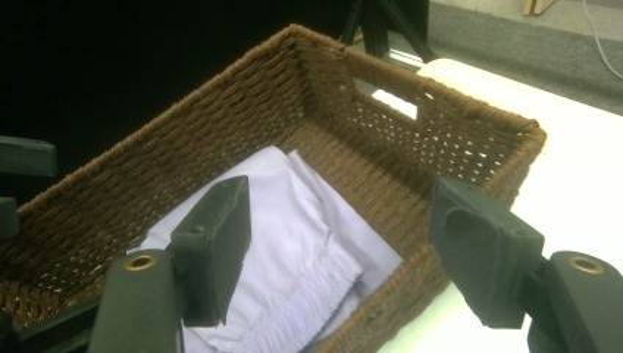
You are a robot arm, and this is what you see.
What depth would a depth sensor at the camera report for pixel (275,244) (cm)? -> 29.6 cm.
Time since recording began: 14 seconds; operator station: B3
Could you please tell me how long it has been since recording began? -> It has been 14 seconds since recording began.
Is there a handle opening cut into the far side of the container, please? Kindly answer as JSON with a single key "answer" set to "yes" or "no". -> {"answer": "yes"}
Order the garment near (294,243) and pixel (253,184) by distance to the camera: which is closest? -> The garment near (294,243).
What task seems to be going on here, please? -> The gripper seems to be handling a pale piece of fabric in a woven basket, either picking it up or having just put it there.
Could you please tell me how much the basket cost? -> I'm afraid I can't tell the basket's price from the photo.
